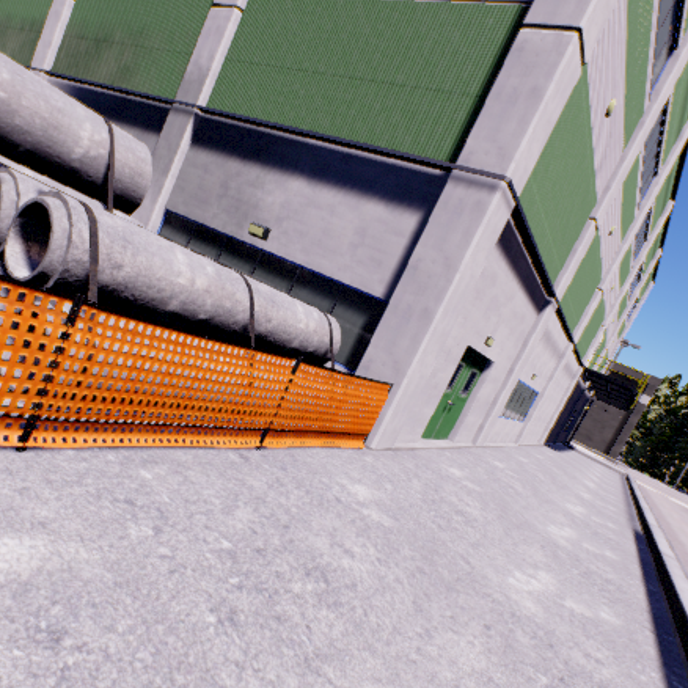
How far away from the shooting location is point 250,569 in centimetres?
360

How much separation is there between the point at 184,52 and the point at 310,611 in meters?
14.3

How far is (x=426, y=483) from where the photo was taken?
877cm

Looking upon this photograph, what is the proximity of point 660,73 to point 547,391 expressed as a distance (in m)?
12.3

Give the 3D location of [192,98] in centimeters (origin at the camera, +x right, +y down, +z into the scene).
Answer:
(-384, -611, 1267)

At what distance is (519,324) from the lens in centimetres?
1452

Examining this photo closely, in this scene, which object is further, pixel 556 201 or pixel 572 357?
pixel 572 357

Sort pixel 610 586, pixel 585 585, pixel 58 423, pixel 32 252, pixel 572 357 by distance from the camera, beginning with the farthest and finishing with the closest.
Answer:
pixel 572 357, pixel 610 586, pixel 585 585, pixel 32 252, pixel 58 423

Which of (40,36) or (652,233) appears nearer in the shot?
(40,36)

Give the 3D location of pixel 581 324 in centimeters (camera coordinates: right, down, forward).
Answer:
(1013, -76, 2274)

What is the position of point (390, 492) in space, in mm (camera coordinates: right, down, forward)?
(651, 2184, 7301)

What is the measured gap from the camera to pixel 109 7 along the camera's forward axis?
15438 mm

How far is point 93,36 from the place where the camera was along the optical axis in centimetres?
1561

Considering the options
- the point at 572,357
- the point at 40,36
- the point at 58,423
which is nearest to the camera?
the point at 58,423

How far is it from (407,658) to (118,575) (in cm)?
241

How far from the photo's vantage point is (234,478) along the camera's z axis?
499 cm

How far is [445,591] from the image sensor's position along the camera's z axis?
5.46 meters

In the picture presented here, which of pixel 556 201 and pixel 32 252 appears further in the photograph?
pixel 556 201

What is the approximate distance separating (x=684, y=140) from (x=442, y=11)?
17.6 metres

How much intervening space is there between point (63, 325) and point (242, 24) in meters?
11.8

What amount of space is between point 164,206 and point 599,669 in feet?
41.2

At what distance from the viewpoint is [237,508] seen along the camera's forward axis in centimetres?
441

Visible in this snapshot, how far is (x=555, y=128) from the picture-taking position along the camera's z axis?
10.2m
